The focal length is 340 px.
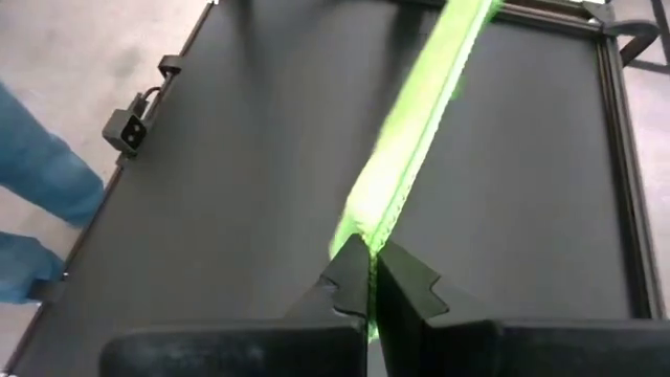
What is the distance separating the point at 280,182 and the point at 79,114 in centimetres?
141.4

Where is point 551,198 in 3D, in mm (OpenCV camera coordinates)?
(331, 13, 519)

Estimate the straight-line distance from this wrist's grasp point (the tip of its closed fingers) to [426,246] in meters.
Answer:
0.382

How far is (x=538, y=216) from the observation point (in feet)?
1.651

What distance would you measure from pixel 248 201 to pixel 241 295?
0.128 meters

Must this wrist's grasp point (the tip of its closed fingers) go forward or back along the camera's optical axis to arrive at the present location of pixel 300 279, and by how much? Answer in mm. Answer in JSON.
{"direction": "forward", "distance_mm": 326}

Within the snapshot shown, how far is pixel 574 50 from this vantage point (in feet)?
2.204

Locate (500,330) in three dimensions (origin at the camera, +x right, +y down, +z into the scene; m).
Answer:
(0.018, 0.015, 0.036)

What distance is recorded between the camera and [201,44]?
23.63 inches

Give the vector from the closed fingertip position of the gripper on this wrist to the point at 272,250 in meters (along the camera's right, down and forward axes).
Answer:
(-0.095, 0.062, 0.339)

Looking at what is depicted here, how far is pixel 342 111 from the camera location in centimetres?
55.9

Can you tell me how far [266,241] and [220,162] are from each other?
14.1 cm

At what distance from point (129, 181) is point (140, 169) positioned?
2.3 cm

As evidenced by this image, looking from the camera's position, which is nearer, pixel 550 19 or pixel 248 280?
pixel 248 280

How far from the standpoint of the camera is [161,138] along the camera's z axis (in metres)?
0.509

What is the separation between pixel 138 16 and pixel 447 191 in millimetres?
1910

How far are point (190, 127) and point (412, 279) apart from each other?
0.523m

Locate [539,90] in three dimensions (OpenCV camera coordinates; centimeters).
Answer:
(37.3, -18.2, 61.6)

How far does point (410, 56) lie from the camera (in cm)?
62.8

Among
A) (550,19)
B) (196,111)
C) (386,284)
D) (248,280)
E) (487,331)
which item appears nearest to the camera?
(487,331)

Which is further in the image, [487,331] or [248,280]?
[248,280]

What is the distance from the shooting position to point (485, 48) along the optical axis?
25.70 inches

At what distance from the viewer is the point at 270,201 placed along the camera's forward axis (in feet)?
1.571

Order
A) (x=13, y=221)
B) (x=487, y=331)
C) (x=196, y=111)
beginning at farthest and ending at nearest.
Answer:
(x=13, y=221) > (x=196, y=111) > (x=487, y=331)

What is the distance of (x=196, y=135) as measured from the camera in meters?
0.517

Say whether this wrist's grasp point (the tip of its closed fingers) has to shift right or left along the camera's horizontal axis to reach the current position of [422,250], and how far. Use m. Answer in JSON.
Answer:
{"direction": "right", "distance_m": 0.107}

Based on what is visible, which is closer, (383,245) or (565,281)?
(383,245)
